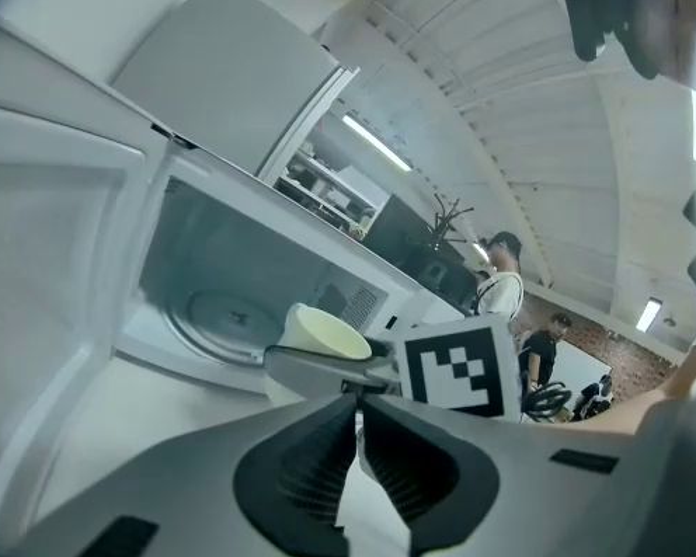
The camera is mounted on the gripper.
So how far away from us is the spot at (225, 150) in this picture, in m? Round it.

0.5 meters.

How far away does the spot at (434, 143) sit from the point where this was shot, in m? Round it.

2.7 meters.

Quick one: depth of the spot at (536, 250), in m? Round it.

3.1 meters.

